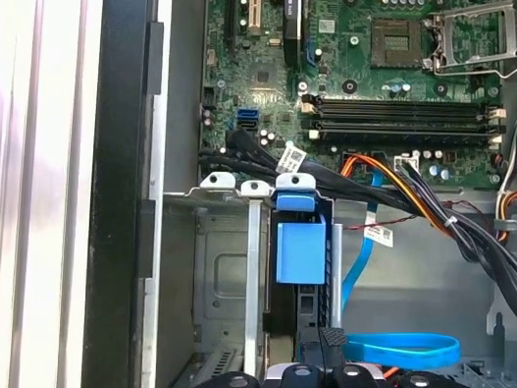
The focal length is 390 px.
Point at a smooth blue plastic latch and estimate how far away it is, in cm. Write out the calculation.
Position in the image: (300, 256)
Edges: (300, 223), (300, 283)
Size in the image = 283 - 223 = 60 px
Physical size ≈ 2.6 cm
Distance from the camera = focal length * physical size / size in the image = 390 * 2.6 / 60 = 16.9 cm
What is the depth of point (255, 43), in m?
0.321
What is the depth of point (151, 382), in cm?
15.6
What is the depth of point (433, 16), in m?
0.321
